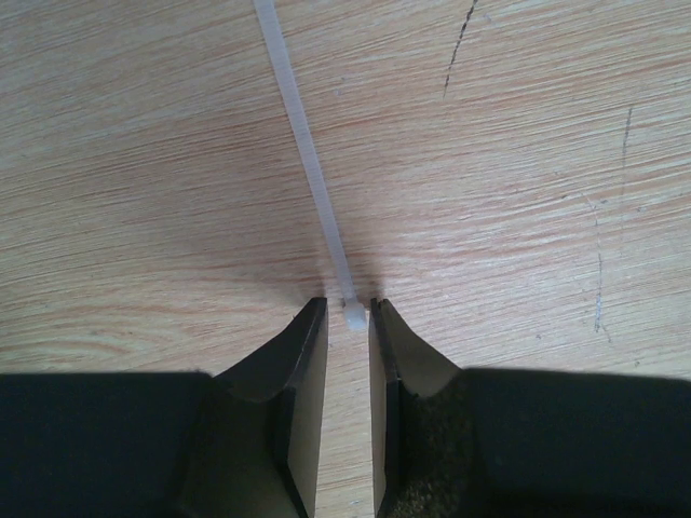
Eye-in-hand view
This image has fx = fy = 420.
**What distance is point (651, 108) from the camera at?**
119 mm

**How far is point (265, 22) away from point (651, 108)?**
109 mm

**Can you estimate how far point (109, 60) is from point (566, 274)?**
155 mm

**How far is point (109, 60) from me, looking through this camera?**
106 mm

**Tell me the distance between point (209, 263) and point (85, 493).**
116 mm

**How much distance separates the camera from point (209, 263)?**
141 mm

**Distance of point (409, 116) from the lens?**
117 mm

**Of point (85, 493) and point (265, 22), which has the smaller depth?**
point (85, 493)

